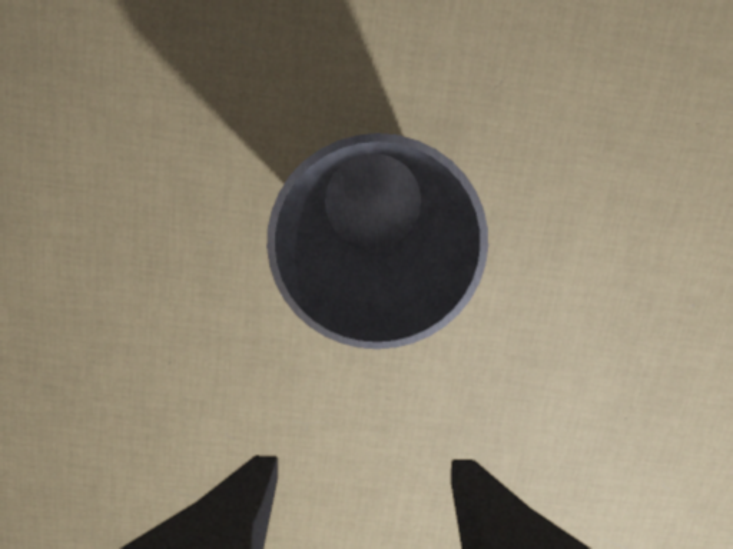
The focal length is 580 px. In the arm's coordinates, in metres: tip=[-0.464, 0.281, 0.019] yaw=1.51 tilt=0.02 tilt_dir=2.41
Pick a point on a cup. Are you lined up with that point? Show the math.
Cup: at (377, 240)
Where the gripper would land: (363, 329)
Error right in the picture ≈ 0.007 m
Error up in the picture ≈ 0.015 m
Picture right, in the arm's axes = (cos(yaw), sin(yaw)) = (cos(1.51), sin(1.51)) = (0.061, 0.998)
Picture up, in the arm's axes = (-sin(yaw), cos(yaw)) = (-0.998, 0.061)
Move = error right × picture right + error up × picture up = 0.007 × (0.061, 0.998) + 0.015 × (-0.998, 0.061) = (-0.015, 0.008) m
Target = tip + move = (-0.464, 0.281) + (-0.015, 0.008) = (-0.479, 0.289) m
Length of the move = √((-0.015)² + 0.008²) = 0.017 m
Lined up (within 0.02 m)? 0.017 < 0.02, so yes
